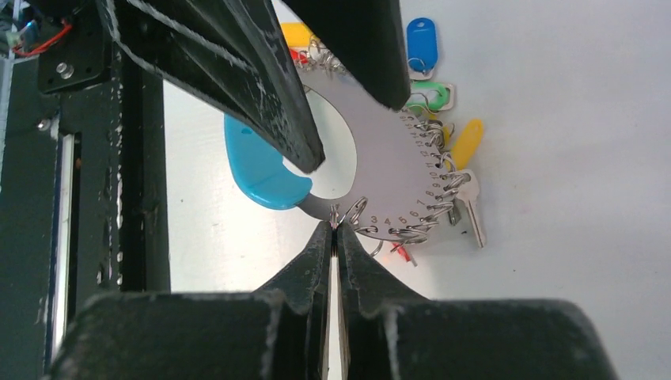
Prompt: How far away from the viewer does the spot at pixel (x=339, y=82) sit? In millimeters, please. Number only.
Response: 169

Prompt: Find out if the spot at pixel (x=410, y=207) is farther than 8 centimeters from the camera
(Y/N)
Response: Y

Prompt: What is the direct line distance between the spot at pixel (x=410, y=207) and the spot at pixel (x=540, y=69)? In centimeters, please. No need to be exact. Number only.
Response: 17

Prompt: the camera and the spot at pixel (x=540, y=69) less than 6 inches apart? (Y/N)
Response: N

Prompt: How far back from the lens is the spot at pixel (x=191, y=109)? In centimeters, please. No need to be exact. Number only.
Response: 29

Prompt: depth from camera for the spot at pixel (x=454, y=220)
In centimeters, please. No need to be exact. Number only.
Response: 23

